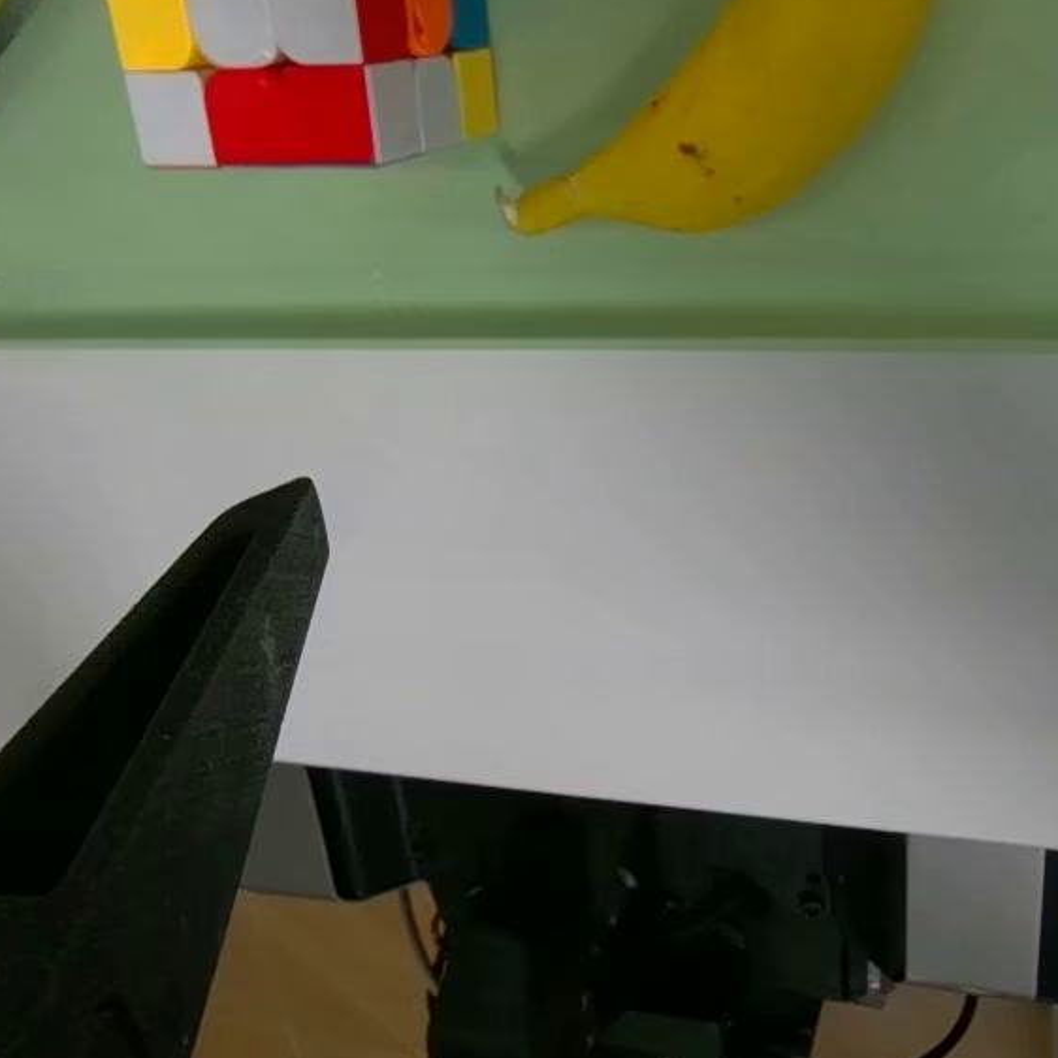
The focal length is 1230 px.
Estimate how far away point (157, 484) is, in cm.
36.0
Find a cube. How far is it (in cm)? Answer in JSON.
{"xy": [298, 2], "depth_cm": 22.3}
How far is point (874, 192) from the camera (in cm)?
26.4
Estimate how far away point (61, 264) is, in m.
0.331
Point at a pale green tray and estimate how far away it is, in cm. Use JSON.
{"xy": [993, 228], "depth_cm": 26.1}
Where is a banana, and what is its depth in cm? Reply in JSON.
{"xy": [757, 115], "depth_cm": 23.1}
